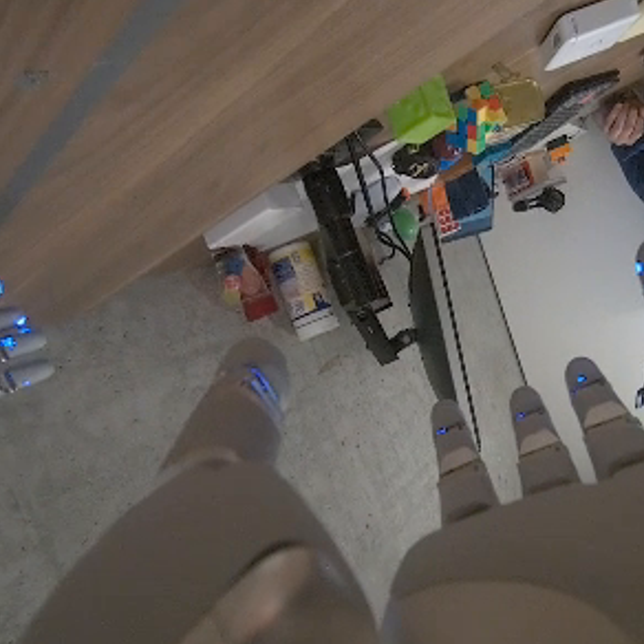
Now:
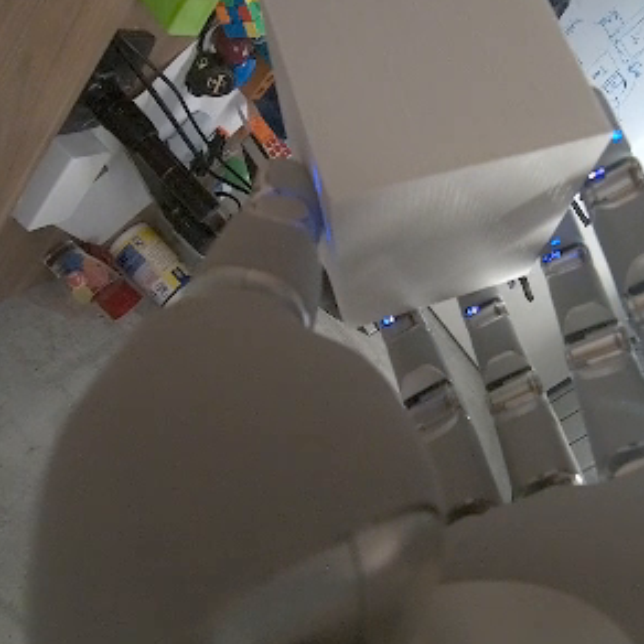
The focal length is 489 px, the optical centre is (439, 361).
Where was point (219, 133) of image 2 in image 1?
[402, 193]
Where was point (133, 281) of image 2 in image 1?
[278, 292]
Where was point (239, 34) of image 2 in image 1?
[458, 144]
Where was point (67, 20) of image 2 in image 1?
[313, 123]
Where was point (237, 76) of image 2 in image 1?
[440, 165]
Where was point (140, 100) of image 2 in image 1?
[342, 169]
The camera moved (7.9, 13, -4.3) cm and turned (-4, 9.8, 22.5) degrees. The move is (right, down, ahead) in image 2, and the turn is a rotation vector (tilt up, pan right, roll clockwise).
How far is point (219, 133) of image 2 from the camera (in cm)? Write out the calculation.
Same point in image 1: (402, 193)
Lens distortion: small, but non-square pixels can throw off triangulation
Estimated depth ≈ 100.9 cm
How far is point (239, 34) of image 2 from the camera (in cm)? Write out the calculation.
Same point in image 1: (458, 144)
Lens distortion: small, but non-square pixels can throw off triangulation
Estimated depth ≈ 67.7 cm
